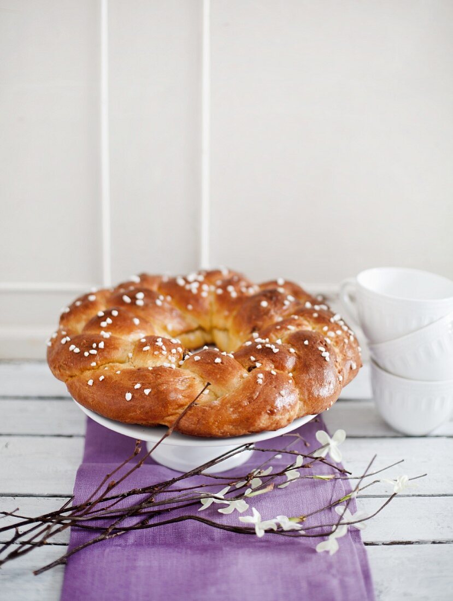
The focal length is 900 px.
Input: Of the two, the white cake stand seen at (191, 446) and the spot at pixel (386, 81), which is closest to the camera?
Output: white cake stand seen at (191, 446)
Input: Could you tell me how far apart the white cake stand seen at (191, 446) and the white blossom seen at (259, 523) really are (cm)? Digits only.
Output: 9.2
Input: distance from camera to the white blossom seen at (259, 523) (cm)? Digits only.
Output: 75.0
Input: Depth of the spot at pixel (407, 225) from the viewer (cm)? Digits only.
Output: 107.8
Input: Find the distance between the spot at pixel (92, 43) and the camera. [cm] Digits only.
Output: 100.2
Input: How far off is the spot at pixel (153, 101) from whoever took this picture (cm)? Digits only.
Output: 103.1
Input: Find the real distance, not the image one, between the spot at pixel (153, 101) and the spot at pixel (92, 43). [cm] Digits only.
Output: 9.2
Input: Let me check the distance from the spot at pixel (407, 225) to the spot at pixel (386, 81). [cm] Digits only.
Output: 17.2
